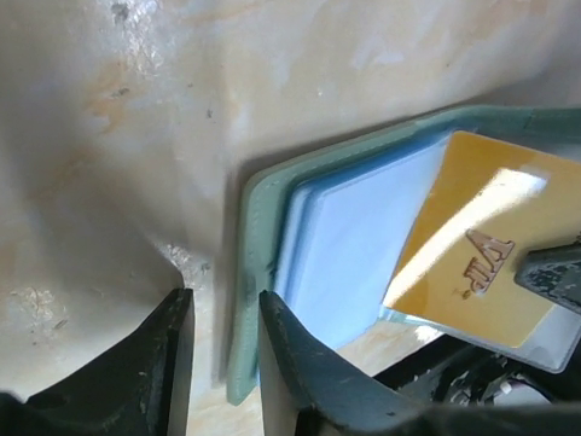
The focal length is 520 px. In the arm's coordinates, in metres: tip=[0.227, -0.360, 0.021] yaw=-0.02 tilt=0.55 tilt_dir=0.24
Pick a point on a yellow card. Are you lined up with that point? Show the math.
Yellow card: pixel (516, 201)
Where the gripper would land: (208, 287)
Gap right in the picture ≈ 0.095 m
Gap up in the picture ≈ 0.014 m
Picture right, in the arm's axes = (cos(yaw), sin(yaw)) = (cos(-0.02), sin(-0.02)) = (1.000, -0.020)
Picture up, in the arm's axes = (-sin(yaw), cos(yaw)) = (0.020, 1.000)
Move = gap right · picture right + gap up · picture up = 0.095 · (1.000, -0.020) + 0.014 · (0.020, 1.000) = (0.095, 0.012) m
New position = tip + move = (0.227, -0.360) + (0.095, 0.012) = (0.322, -0.348) m
Distance to move = √(0.095² + 0.012²) = 0.096 m
Lined up (within 0.02 m)? 0.096 ≥ 0.02, so no
